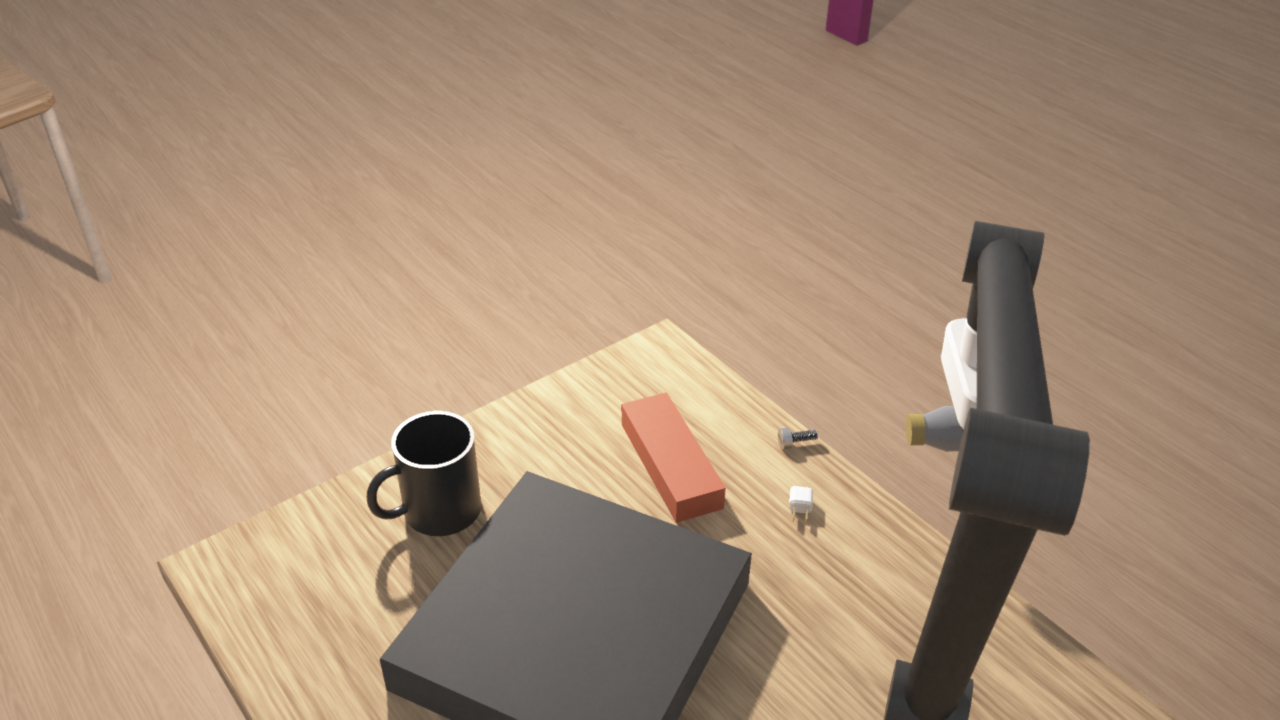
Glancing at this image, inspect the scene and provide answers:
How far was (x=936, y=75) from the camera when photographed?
3.477 metres

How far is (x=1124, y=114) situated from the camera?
330.3 cm

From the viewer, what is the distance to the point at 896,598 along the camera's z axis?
3.646 feet

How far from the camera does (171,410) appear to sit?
2330mm

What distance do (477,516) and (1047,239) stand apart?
2045 mm

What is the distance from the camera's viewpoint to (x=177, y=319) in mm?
2553

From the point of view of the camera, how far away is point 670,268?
8.906ft

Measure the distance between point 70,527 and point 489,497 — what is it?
1.246 m

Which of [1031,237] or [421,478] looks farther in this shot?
[421,478]

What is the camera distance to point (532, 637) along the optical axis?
1016 mm

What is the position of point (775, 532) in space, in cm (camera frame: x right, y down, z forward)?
(13.6, 17.3, 117.3)

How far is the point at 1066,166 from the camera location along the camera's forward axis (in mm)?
3082

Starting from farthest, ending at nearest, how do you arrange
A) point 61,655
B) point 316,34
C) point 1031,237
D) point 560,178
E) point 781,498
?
point 316,34, point 560,178, point 61,655, point 781,498, point 1031,237

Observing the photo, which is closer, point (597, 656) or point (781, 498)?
point (597, 656)

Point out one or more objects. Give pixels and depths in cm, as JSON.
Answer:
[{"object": "block", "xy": [672, 457], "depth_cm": 120.9}, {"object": "bolt", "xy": [794, 437], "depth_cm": 125.8}]

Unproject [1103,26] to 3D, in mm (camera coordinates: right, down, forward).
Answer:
(1482, -1066, 3750)

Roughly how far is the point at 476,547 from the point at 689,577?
200 millimetres

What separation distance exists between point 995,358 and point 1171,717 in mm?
517
